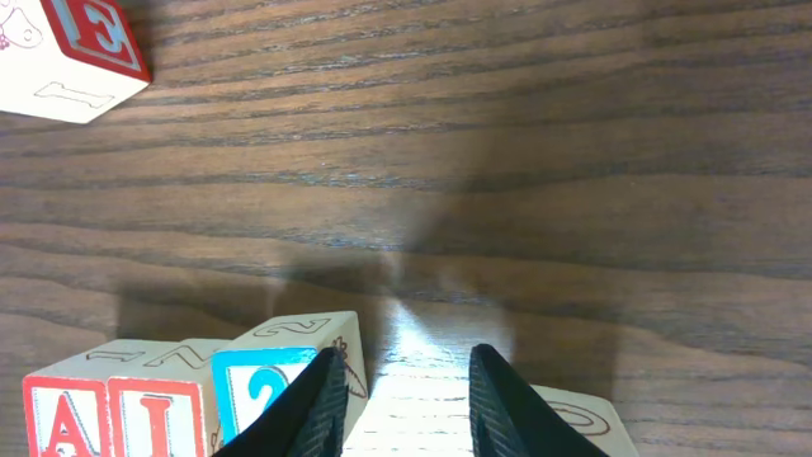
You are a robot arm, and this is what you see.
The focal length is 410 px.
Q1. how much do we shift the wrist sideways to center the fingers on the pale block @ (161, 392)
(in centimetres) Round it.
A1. 6 centimetres left

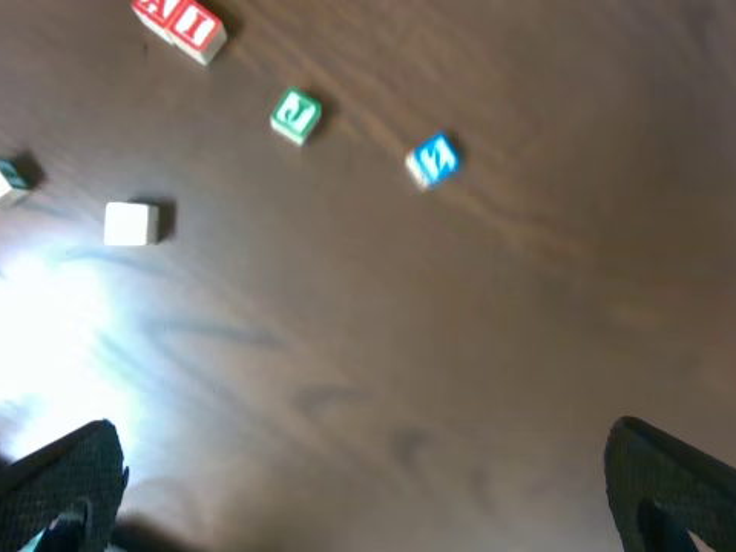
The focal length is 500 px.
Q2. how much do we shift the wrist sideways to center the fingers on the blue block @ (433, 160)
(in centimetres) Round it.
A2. 6 centimetres right

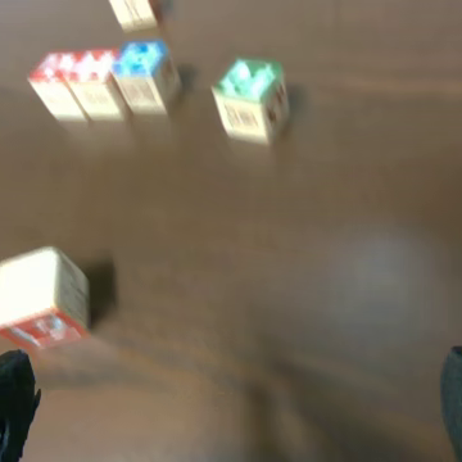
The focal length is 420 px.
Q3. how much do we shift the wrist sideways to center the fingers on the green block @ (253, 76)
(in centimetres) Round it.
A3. 1 centimetre right

